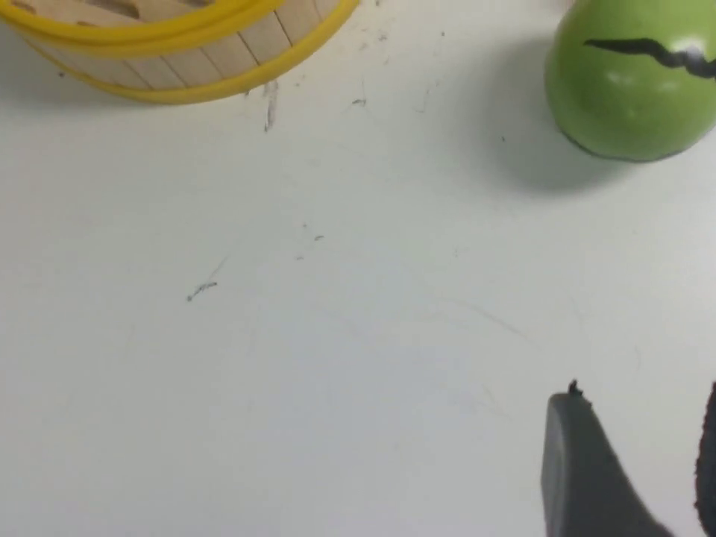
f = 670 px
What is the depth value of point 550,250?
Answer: about 12.4 inches
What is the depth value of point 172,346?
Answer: about 13.3 inches
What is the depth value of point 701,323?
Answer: about 11.8 inches
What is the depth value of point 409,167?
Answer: about 13.1 inches
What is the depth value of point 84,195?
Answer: about 14.1 inches
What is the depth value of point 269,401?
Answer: about 12.9 inches
